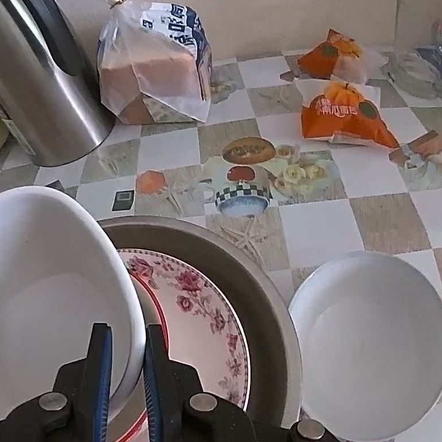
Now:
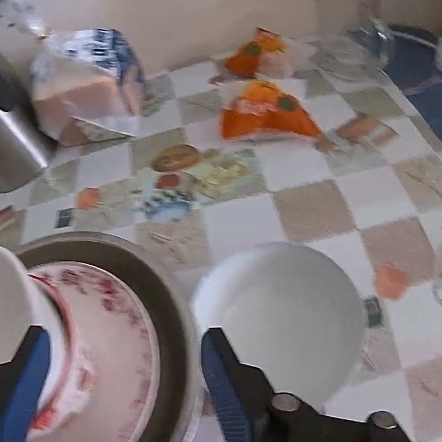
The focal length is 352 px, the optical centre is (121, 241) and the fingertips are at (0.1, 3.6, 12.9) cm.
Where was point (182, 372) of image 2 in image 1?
[274, 385]
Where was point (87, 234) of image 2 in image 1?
[161, 220]
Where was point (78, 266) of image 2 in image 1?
[151, 256]
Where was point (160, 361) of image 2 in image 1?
[250, 371]
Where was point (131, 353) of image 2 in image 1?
[212, 360]
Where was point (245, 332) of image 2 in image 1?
[334, 344]
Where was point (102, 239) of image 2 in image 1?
[181, 227]
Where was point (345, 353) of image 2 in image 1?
[434, 376]
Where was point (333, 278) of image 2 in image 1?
[426, 296]
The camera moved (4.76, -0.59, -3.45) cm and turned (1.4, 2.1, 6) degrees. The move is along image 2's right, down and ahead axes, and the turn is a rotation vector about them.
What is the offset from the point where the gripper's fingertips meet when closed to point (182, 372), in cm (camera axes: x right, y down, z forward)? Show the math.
Match in image 1: (274, 385)
Lens distortion: too large to triangulate
Estimated depth ~ 19.6 cm
Right of the camera ~ 3.6 cm
Down from the camera ~ 7.8 cm
From the fingertips = (right, down, depth) - fingertips = (3.6, 7.8, 19.6) - (0.1, 3.6, 12.9) = (3.5, 4.2, 6.7) cm
Would the fingertips close on that exact spot? no
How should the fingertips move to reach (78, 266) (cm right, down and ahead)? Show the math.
Match in image 1: (151, 256)
Lens distortion: small
Without the rotation = (151, 256) rotated by (-1.4, -2.1, -6) degrees = (140, 262)
Parallax in x = 140 - 78 = 62 px
Pixels from centre = 140 - 121 = 19 px
Depth = (focal length * move right - pixels from centre * move ahead) / parallax = (352 * 4.76 - 19 * (-3.45)) / 62 = (1675.52 - (-65.55)) / 62 = 1741.07 / 62 = 28.1 cm
Right of the camera = (x - centre x) * depth / focal length = (78 - 121) * 28.1 / 352 = -3.4 cm
Down from the camera = (y - centre y) * depth / focal length = (266 - 241) * 28.1 / 352 = 2.0 cm
From the fingertips = (right, down, depth) - fingertips = (-3.4, 2.0, 28.1) - (0.1, 3.6, 12.9) = (-3.5, -1.6, 15.2) cm
Would the fingertips close on that exact spot? no
